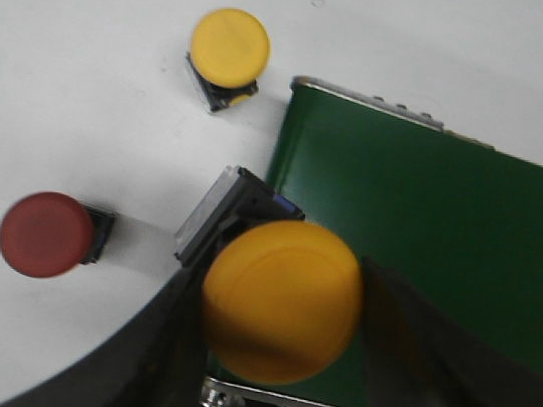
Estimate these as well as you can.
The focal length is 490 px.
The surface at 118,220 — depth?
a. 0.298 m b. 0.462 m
a.
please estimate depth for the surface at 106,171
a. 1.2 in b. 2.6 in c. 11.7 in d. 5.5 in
c.
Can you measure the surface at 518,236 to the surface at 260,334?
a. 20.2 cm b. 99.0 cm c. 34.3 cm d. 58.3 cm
a.
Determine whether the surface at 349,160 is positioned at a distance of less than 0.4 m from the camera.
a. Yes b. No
a.
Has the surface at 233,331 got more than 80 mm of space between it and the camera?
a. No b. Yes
b.
